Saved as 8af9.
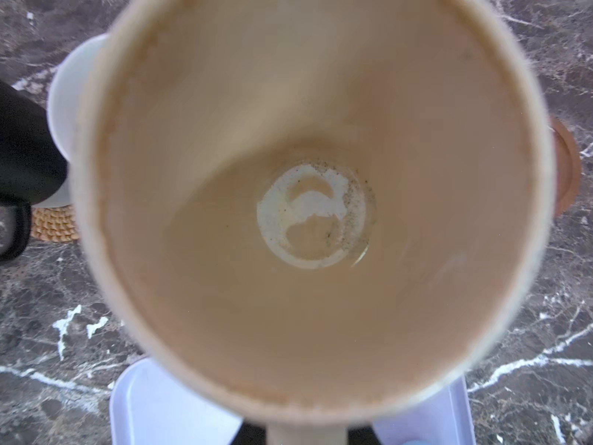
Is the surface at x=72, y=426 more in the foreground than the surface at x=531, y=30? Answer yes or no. yes
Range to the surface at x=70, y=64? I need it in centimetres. approximately 15.1 cm
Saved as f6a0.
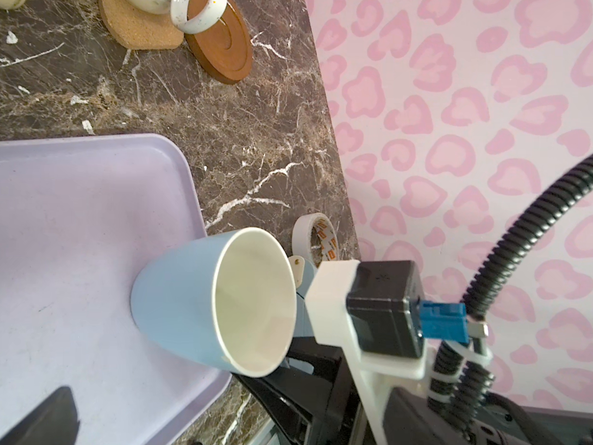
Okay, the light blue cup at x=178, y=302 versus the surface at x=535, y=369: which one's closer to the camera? the light blue cup at x=178, y=302
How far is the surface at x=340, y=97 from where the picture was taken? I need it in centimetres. approximately 69.0 cm
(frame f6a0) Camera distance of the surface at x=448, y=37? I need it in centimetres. approximately 59.9 cm
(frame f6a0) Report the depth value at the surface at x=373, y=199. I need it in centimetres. approximately 70.5 cm
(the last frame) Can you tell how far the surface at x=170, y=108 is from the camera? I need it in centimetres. approximately 29.3 cm
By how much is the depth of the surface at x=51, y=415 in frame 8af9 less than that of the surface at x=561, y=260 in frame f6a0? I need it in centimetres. 37.5 cm
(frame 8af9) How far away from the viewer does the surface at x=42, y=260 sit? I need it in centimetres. approximately 23.1 cm
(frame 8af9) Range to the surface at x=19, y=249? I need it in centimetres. approximately 17.8 cm
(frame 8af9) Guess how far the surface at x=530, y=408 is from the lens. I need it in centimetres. approximately 23.7 cm
